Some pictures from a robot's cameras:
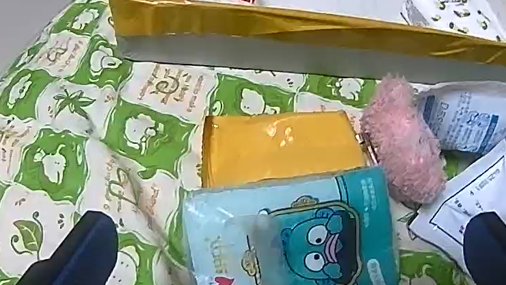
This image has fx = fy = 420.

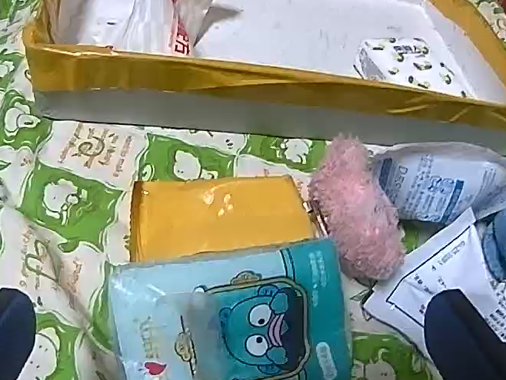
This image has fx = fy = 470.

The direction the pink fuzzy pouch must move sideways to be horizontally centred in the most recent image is left.
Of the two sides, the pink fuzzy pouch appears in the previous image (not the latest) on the right.
